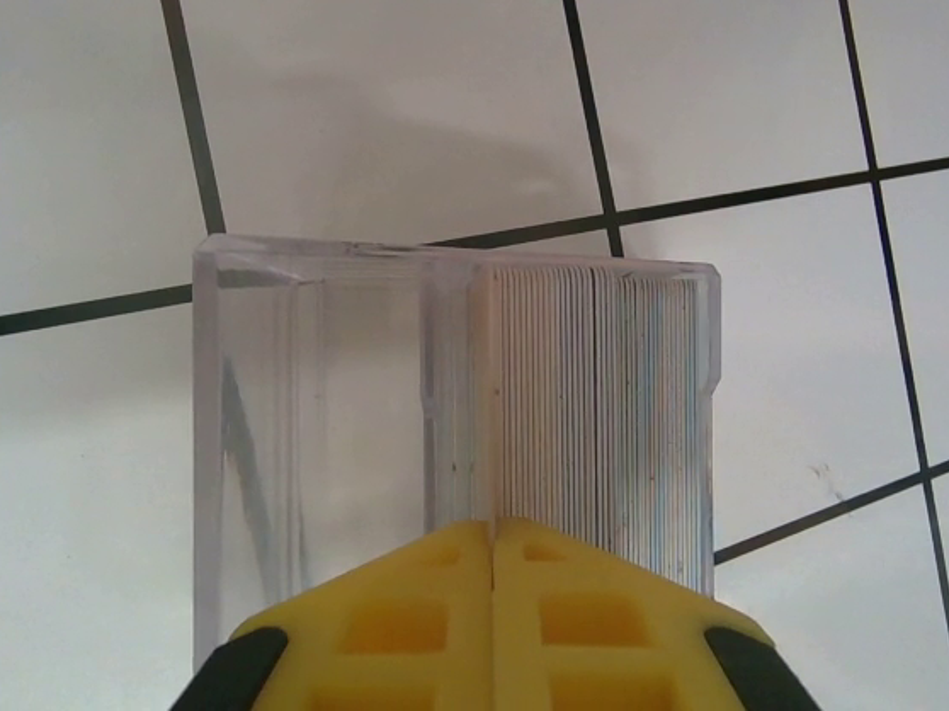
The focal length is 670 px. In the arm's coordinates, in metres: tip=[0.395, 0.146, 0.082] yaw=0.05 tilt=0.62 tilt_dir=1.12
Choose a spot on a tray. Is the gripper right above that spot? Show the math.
Tray: pixel (308, 405)
Where the gripper would land: (397, 479)
Offset right in the image ≈ -0.020 m
Offset up in the image ≈ 0.018 m
Image right, in the arm's axes = (cos(yaw), sin(yaw)) = (cos(0.05), sin(0.05)) = (0.999, 0.050)
Image up, in the arm's axes = (-sin(yaw), cos(yaw)) = (-0.050, 0.999)
Move = offset right * image right + offset up * image up = -0.020 * (0.999, 0.050) + 0.018 * (-0.050, 0.999) = (-0.021, 0.017) m
Goal = tip + move = (0.395, 0.146) + (-0.021, 0.017) = (0.374, 0.163) m
Length of the move = sqrt((-0.021)^2 + 0.017^2) = 0.027 m
Lined up (within 0.02 m)? 0.027 >= 0.02, so no
